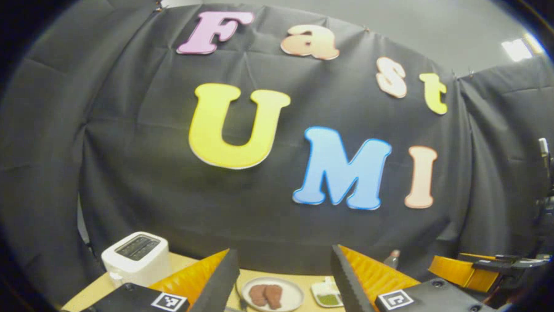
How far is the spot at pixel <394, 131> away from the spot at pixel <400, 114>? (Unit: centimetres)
About 9.1 cm apart.

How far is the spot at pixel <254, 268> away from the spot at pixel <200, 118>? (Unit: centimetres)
About 67.7 cm apart.

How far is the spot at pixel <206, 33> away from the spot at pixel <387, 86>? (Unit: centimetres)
About 78.3 cm apart.

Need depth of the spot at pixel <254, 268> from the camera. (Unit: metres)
It's roughly 0.667 m from the lens.

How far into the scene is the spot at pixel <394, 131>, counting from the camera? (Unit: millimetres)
Depth: 686 mm.

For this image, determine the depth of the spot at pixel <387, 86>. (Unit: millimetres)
That's 684 mm.

